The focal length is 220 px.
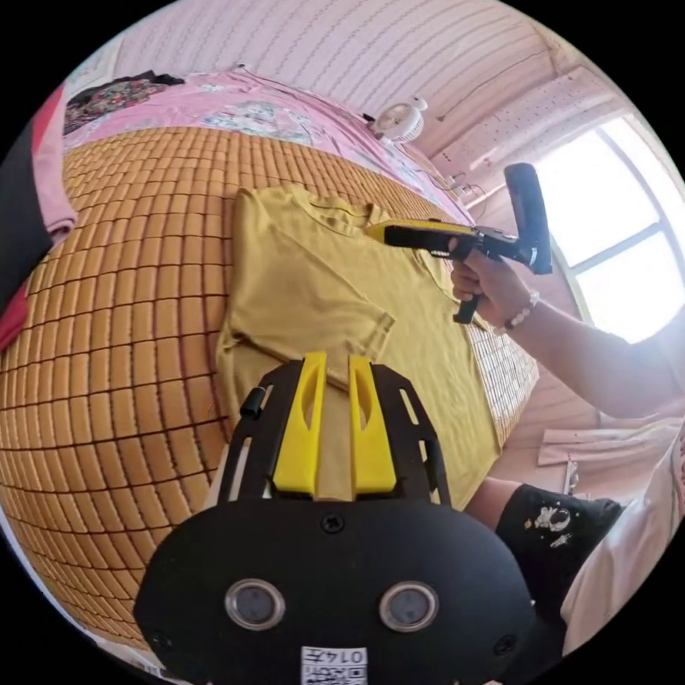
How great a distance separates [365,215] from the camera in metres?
0.357

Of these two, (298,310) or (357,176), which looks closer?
(298,310)

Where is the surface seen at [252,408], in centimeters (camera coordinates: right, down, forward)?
(-3.6, 2.6, 8.0)

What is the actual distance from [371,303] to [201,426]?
0.779 ft

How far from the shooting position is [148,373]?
0.126 meters

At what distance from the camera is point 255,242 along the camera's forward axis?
0.714ft

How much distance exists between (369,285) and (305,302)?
110mm

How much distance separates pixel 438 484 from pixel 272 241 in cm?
26.5

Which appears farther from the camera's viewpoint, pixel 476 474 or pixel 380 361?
pixel 476 474

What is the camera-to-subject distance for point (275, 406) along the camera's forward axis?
0.275 ft

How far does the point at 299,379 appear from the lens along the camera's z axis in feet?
0.326

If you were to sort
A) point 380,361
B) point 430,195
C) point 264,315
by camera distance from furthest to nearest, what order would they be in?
point 430,195 > point 380,361 > point 264,315

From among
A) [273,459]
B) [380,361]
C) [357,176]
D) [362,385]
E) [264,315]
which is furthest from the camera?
[357,176]

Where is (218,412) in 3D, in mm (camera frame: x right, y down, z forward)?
(-96, 53, 146)

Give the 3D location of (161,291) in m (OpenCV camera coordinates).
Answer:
(-0.159, -0.047, 0.149)

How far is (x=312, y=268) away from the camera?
25.0cm

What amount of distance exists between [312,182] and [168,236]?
0.864ft

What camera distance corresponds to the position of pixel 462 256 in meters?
0.198

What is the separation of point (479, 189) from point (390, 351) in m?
1.630

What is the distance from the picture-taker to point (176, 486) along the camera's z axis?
10.9 centimetres

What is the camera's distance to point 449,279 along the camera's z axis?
458 millimetres

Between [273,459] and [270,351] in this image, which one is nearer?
[273,459]

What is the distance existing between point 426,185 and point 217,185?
844mm
